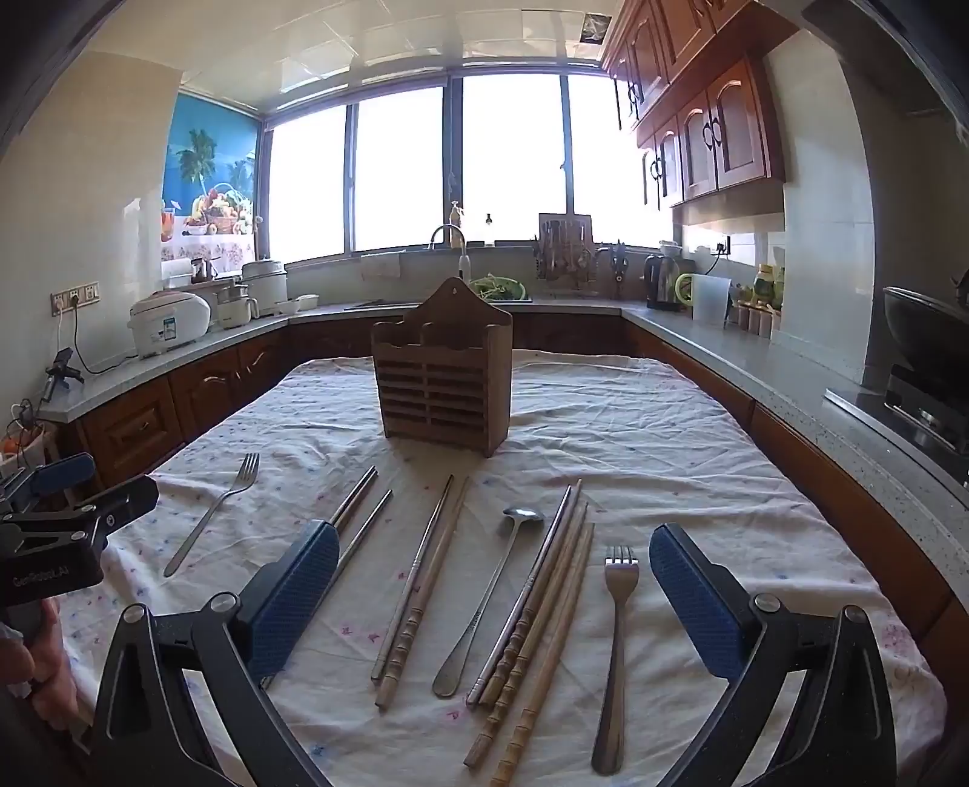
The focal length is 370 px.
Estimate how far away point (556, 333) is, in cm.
139.0
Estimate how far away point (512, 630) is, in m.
0.194
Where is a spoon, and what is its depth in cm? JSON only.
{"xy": [449, 676], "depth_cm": 16.4}
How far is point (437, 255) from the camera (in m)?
1.810
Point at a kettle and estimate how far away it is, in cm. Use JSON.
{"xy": [661, 272], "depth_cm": 129.6}
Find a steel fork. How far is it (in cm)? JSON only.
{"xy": [621, 561], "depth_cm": 23.2}
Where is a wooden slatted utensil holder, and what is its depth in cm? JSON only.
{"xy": [442, 364], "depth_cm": 37.8}
